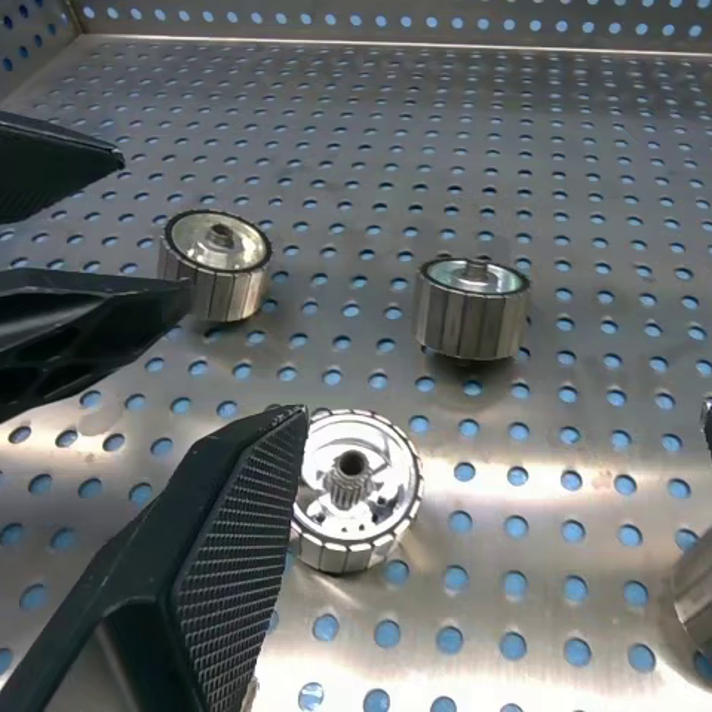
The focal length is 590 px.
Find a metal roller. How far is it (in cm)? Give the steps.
Position in the image: (211, 248)
Endpoints: (161, 257), (266, 274)
Apparent size = sqrt((266 - 161)**2 + (274 - 257)**2) = 106 px
True size ~ 3.5 cm
Distance = focal length * true size / apparent size = 590 * 3.5 / 106 = 19.5 cm
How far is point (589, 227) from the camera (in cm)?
25.7
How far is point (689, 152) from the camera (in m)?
0.296
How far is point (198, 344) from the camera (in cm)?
21.3
